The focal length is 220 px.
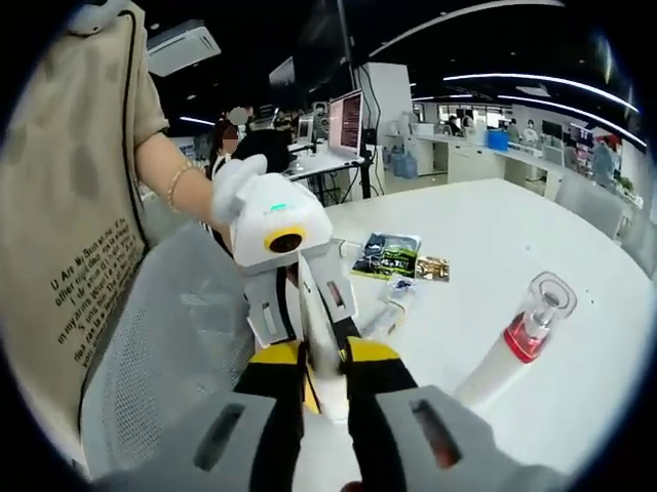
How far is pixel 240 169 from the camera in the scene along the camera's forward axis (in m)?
0.135

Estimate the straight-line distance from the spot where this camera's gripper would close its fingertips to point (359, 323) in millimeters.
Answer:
175

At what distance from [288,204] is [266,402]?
106 mm

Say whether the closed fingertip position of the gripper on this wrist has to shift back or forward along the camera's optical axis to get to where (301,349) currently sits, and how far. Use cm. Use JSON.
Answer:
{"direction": "back", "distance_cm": 2.4}

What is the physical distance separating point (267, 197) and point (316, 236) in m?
0.043

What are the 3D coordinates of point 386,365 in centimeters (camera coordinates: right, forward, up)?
(2.7, 8.3, -5.3)

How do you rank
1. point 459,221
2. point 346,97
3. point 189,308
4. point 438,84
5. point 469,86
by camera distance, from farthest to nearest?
point 438,84 > point 469,86 > point 346,97 > point 459,221 > point 189,308

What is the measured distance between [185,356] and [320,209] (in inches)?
10.43

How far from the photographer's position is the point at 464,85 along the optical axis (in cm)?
336.9

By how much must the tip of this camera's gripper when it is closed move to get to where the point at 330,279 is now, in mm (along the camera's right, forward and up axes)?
(-9, 49, 27)

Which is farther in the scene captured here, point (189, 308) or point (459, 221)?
point (459, 221)

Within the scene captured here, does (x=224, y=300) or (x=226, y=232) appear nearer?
(x=226, y=232)

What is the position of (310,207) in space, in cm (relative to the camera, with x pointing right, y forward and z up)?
(-1.0, 13.1, 2.3)

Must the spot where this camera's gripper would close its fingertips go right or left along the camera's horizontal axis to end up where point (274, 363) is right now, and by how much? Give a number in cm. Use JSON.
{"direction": "left", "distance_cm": 3.5}

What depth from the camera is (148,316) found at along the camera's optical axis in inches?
7.50

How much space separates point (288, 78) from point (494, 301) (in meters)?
1.679

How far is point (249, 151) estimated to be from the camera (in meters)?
0.692

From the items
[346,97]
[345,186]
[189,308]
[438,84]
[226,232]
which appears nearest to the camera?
[226,232]

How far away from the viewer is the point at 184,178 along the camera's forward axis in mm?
224

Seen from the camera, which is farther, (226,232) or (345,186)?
(345,186)

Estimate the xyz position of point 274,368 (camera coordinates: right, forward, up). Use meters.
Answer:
(-0.023, 0.081, -0.053)

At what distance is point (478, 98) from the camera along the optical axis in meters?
3.345

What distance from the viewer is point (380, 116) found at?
3.818 metres

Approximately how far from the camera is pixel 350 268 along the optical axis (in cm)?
40.4

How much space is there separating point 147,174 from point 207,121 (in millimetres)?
5706

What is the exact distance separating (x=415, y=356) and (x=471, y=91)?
239.91 inches

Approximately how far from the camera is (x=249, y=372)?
0.248ft
